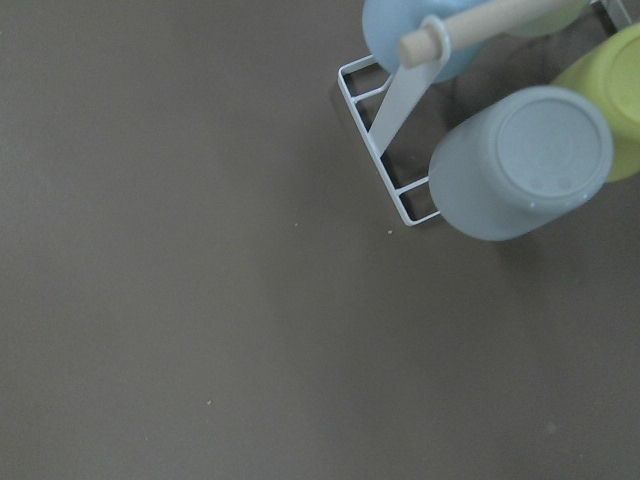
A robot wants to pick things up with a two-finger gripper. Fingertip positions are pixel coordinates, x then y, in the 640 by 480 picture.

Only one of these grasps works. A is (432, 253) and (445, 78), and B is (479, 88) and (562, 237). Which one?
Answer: B

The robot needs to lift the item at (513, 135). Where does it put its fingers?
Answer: [[471, 95], [552, 240]]

